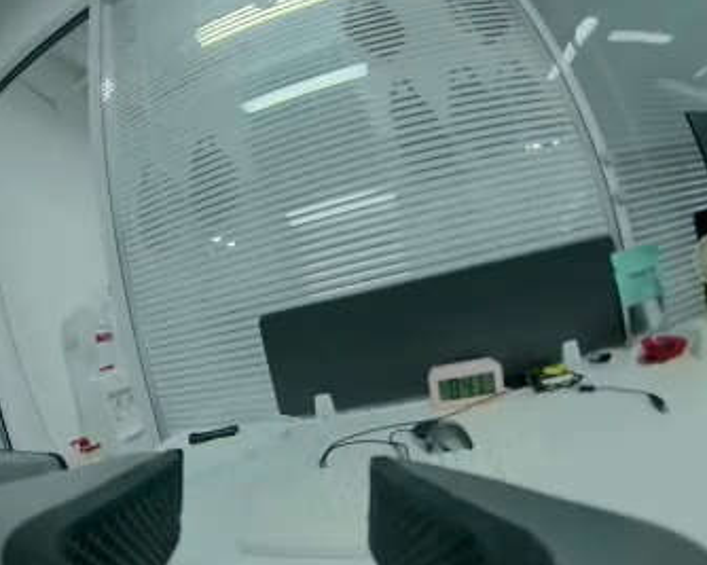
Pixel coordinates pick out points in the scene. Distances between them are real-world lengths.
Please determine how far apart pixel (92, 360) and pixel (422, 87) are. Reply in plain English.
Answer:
About 202.6 centimetres apart.
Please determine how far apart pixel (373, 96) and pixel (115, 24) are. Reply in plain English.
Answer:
About 102.2 centimetres apart.
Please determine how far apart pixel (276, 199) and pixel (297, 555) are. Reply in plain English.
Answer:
About 68.5 centimetres apart.
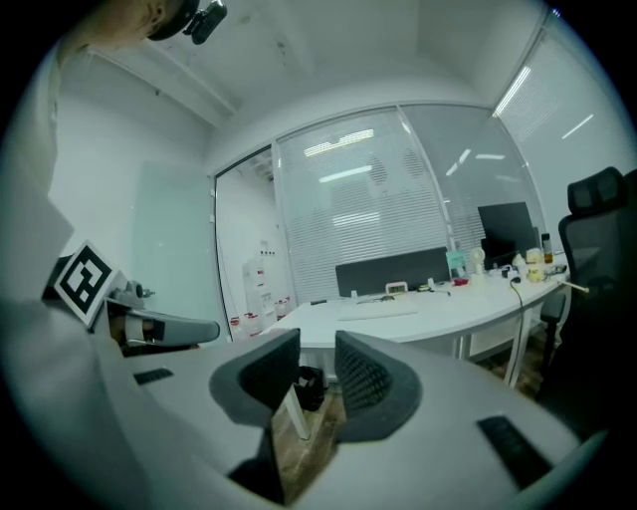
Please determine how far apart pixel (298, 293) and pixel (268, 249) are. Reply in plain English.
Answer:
About 196.4 centimetres apart.
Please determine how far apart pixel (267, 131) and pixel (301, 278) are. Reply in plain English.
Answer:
About 165.5 centimetres apart.
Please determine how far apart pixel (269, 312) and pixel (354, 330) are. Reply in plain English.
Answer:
About 195.6 centimetres apart.
